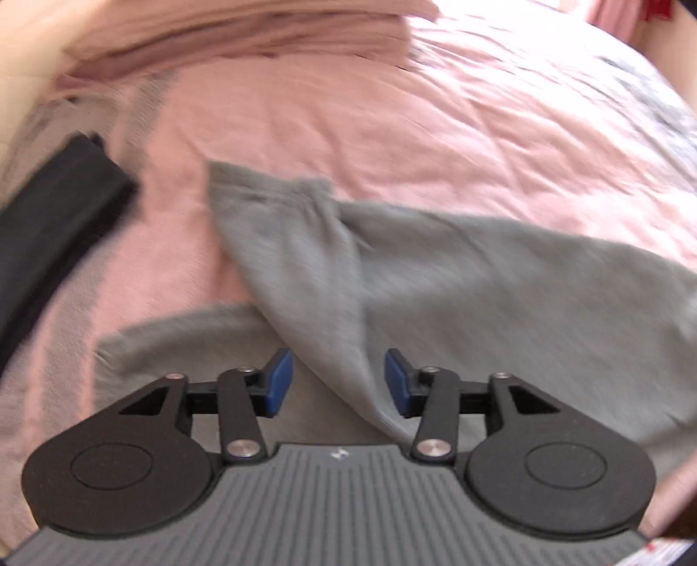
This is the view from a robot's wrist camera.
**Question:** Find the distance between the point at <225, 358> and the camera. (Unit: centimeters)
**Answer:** 22.6 centimeters.

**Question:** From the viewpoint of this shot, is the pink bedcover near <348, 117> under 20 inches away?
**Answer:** Yep.

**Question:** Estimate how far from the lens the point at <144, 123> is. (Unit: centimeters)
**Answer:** 38.3 centimeters.

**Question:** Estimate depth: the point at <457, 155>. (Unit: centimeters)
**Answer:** 36.0 centimeters.

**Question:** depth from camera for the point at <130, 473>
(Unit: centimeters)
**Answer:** 4.5 centimeters.

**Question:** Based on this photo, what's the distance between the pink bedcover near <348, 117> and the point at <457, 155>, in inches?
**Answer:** 5.8 inches.

